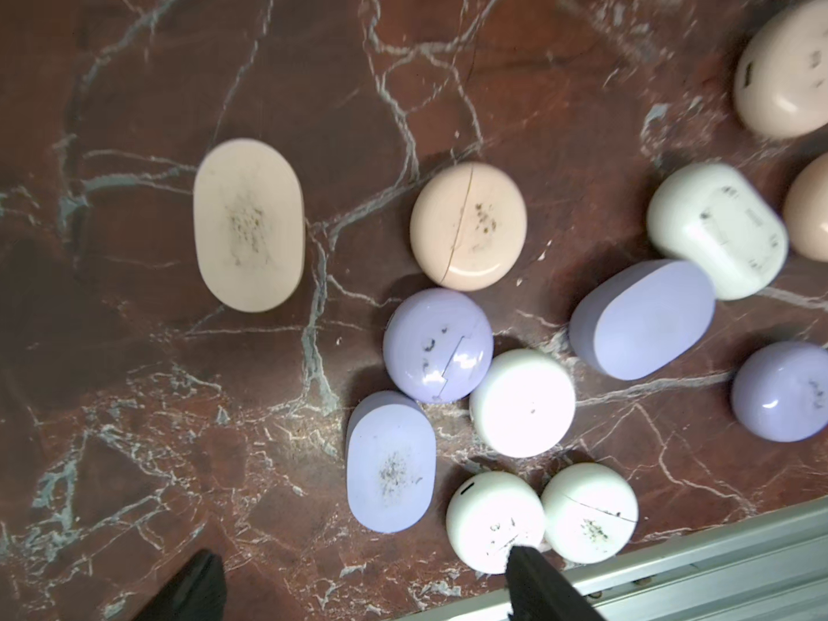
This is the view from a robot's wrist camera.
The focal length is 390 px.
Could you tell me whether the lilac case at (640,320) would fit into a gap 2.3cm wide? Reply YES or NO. NO
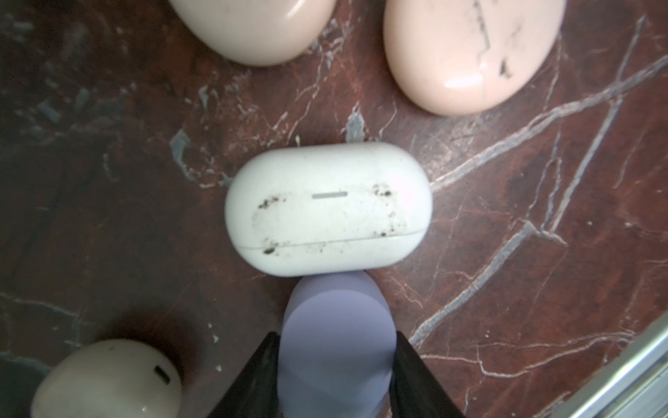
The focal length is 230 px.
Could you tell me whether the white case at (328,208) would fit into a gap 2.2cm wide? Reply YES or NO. NO
